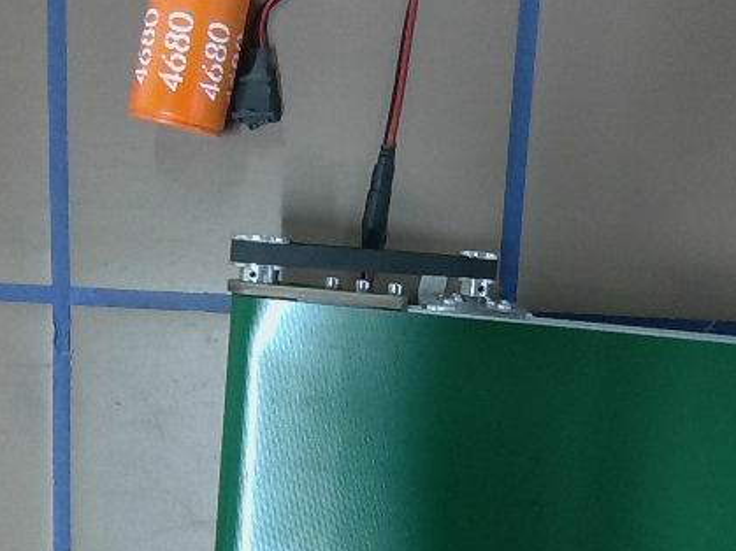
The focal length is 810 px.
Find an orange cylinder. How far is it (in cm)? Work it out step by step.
Pixel: (195, 13)
Edge pixels: (143, 28), (240, 48)
Span in the image = sqrt((240 - 143)**2 + (48 - 28)**2) = 99 px
Physical span ~ 4.5 cm
Distance = focal length * physical span / span in the image = 810 * 4.5 / 99 = 36.8 cm
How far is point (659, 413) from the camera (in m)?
0.361
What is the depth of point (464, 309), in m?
0.367
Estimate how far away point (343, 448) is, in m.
0.367
